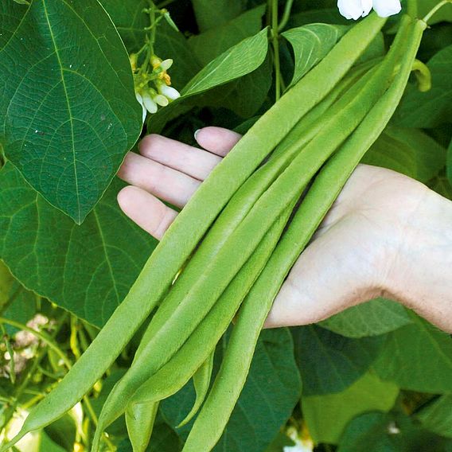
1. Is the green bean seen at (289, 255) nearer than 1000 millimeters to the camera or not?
Yes
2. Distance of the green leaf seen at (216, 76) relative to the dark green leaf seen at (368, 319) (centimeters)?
Approximately 23.0 centimeters.
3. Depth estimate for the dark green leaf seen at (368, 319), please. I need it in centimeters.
Depth: 70.3 centimeters.
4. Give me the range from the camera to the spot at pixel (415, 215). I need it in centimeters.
It's about 58.7 centimeters away.
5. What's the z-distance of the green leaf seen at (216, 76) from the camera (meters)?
Approximately 0.576 meters.
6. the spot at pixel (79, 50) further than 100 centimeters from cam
No
